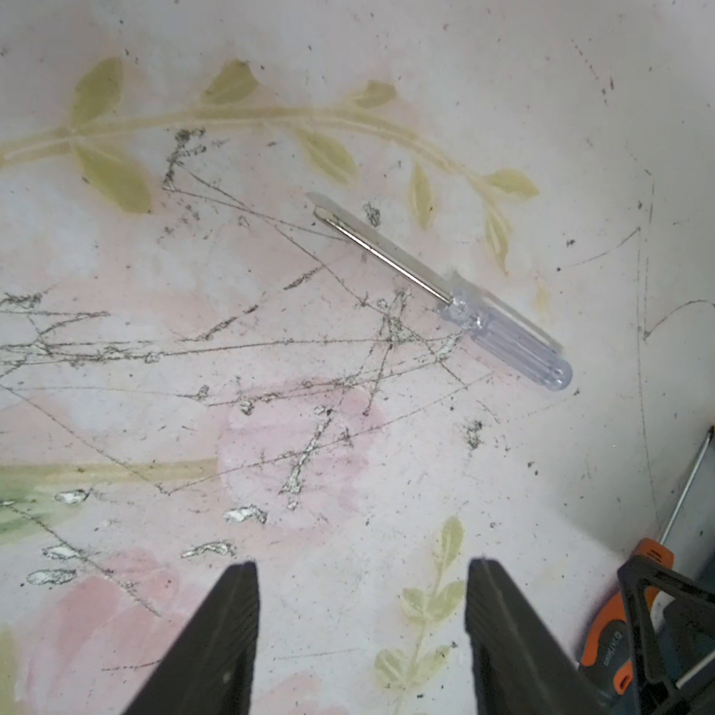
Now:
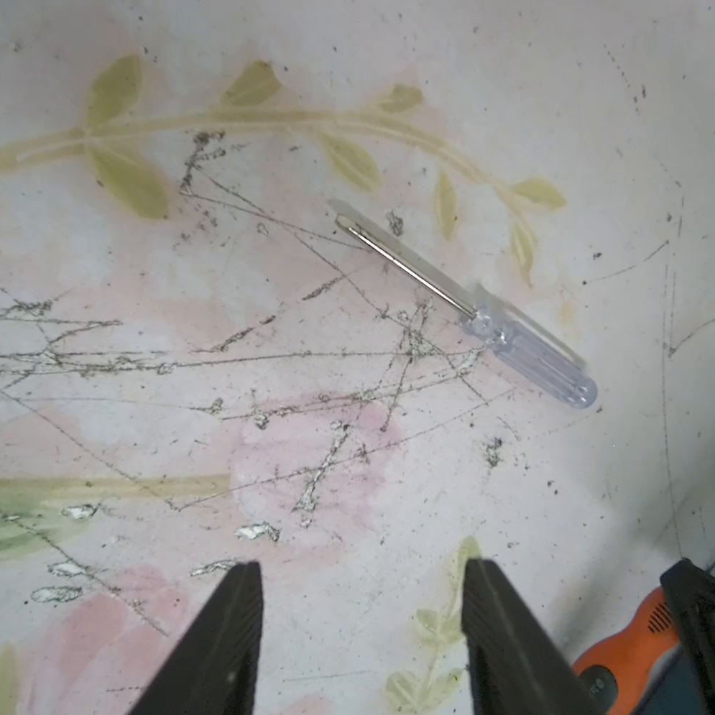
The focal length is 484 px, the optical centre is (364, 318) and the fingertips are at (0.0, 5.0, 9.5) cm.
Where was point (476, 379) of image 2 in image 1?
[455, 364]
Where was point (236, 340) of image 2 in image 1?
[220, 329]
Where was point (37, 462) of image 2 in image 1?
[30, 449]
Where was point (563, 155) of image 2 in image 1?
[534, 146]
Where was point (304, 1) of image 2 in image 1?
[279, 3]
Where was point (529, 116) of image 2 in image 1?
[500, 109]
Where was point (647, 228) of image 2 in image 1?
[618, 215]
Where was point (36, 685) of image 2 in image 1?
[33, 665]
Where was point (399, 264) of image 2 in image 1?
[377, 254]
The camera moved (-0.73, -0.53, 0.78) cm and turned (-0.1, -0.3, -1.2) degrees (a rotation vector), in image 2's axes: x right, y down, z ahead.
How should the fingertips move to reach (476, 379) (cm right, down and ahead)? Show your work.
Same point in image 1: (455, 364)
Lens distortion: small
Corrected for the turn = (455, 364) rotated by (0.1, 0.3, 1.2) degrees = (457, 365)
Parallax in x = 457 - 476 = -19 px
Pixels from centre = 457 - 364 = 93 px
Depth = (focal length * move right - pixels from centre * move ahead) / parallax = (484 * (-0.73) - 93 * 0.78) / (-19) = (-353.32 - 72.54) / (-19) = -425.86 / (-19) = 22.4 cm
Right of the camera ≈ 5.2 cm
Down from the camera ≈ 2.6 cm
Offset = (right, down, depth) - fingertips = (5.2, 2.6, 22.4) - (0.0, 5.0, 9.5) = (5.2, -2.4, 12.9) cm
Between the fingers? no
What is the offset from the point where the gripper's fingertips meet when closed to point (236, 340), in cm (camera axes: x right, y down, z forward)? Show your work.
Same point in image 1: (220, 329)
Lens distortion: small
Corrected for the turn = (220, 329) rotated by (0.1, 0.3, 1.2) degrees = (223, 325)
Parallax in y = 325 - 340 = -15 px
Pixels from centre = 325 - 318 = 7 px
Depth = (focal length * move down - pixels from centre * move ahead) / parallax = (484 * (-0.53) - 7 * 0.78) / (-15) = (-256.52 - 5.46) / (-15) = -261.98 / (-15) = 17.5 cm
Right of the camera = (x - centre x) * depth / focal length = (236 - 364) * 17.5 / 484 = -4.6 cm
Down from the camera = (y - centre y) * depth / focal length = (340 - 318) * 17.5 / 484 = 0.8 cm
Offset = (right, down, depth) - fingertips = (-4.6, 0.8, 17.5) - (0.0, 5.0, 9.5) = (-4.6, -4.2, 8.0) cm
Between the fingers? no
